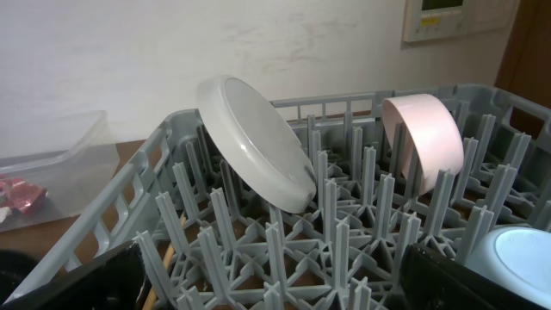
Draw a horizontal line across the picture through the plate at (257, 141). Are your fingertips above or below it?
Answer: below
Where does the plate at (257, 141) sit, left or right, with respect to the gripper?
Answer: left
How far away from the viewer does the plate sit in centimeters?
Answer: 26.7 centimeters
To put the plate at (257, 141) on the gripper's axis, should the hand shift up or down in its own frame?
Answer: down
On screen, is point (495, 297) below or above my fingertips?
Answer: below
